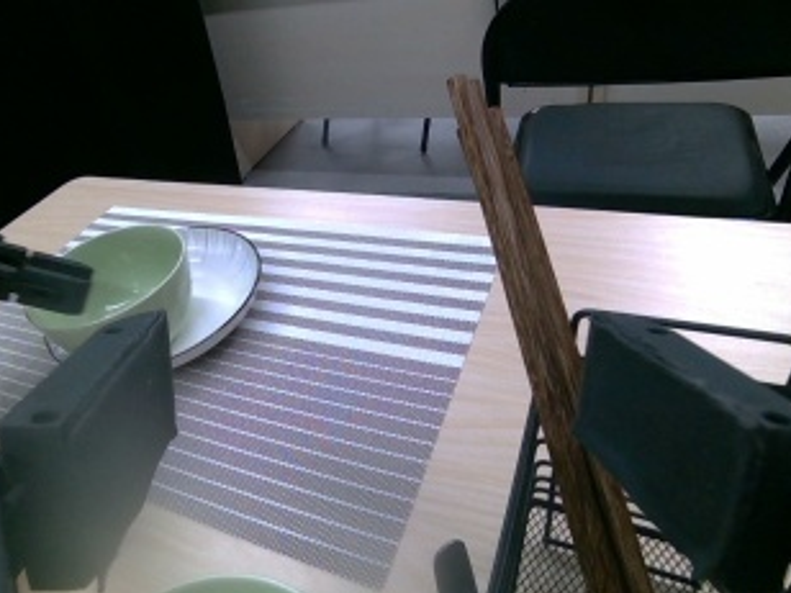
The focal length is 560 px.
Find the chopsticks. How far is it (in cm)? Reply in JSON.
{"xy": [538, 335], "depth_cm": 17.8}
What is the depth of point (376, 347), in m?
0.399
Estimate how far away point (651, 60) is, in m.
0.733
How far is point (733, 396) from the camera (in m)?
0.070
